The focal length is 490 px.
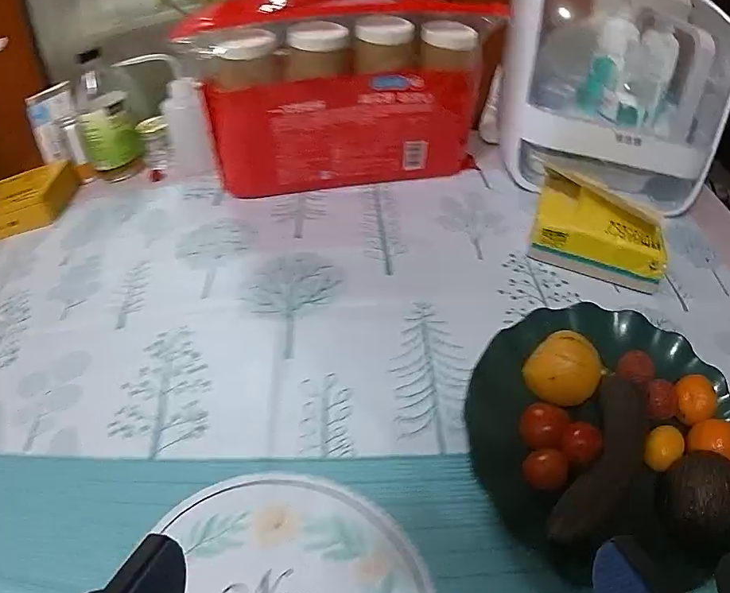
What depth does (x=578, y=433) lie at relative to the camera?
27.4 centimetres

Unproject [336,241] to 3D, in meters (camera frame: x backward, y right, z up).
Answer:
(-0.479, -0.027, 0.055)

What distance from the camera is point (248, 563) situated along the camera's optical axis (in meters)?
0.260

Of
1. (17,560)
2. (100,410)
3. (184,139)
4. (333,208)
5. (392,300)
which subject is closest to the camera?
(17,560)

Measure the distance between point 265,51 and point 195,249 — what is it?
0.688ft

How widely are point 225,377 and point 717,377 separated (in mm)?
397

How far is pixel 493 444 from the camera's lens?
0.298 metres

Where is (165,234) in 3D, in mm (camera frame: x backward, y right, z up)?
(-504, -217, 75)

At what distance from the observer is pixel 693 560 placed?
0.227 metres

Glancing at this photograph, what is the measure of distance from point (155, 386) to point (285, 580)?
188 mm

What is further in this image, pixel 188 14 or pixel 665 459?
pixel 188 14

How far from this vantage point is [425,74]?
1.489ft

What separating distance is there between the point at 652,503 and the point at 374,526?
0.193m

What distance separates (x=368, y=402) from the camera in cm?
34.3

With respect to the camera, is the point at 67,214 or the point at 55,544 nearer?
the point at 55,544

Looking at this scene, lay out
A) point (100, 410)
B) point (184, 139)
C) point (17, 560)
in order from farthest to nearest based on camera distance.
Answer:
1. point (184, 139)
2. point (100, 410)
3. point (17, 560)

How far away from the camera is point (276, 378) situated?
36.1 centimetres

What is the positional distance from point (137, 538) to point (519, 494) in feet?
0.828

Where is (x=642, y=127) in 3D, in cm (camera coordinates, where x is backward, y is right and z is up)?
(-45.3, 29.3, 20.1)

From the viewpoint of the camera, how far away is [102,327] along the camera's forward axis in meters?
0.408

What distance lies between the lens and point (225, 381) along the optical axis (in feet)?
1.182

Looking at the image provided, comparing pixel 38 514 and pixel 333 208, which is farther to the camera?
pixel 333 208

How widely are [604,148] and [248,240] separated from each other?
15.06 inches
